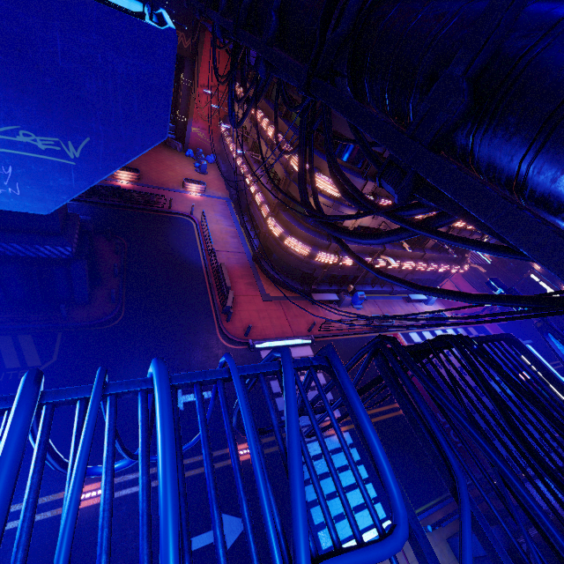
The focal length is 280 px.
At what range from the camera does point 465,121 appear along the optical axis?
2529mm

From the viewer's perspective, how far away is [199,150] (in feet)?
112

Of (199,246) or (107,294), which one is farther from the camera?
(199,246)

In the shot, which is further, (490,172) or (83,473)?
(490,172)

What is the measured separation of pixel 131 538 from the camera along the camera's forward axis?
10141 mm

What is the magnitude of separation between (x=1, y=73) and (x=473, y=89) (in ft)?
33.6

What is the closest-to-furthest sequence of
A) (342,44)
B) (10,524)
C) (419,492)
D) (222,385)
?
(222,385) < (342,44) < (10,524) < (419,492)

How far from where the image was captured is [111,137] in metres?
8.59

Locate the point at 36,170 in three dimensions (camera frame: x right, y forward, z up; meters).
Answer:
(-7.46, 8.57, 3.39)

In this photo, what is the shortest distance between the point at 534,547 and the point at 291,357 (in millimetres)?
2145

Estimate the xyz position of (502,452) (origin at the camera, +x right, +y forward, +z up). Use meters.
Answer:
(14.96, 19.11, -11.56)

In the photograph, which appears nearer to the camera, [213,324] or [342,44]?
[342,44]

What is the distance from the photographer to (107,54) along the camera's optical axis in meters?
7.27

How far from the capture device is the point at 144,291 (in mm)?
18047

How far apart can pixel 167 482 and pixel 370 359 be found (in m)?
2.25

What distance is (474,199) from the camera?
2115mm

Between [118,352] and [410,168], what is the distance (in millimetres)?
16206

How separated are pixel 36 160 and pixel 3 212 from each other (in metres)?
5.76

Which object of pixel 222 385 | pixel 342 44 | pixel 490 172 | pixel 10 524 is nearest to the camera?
pixel 222 385

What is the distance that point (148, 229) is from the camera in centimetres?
2244

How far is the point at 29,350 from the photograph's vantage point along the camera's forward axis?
1327 centimetres

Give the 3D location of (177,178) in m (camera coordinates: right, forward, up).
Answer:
(-10.94, 29.55, 10.85)

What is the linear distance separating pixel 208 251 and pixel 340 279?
11.4 m
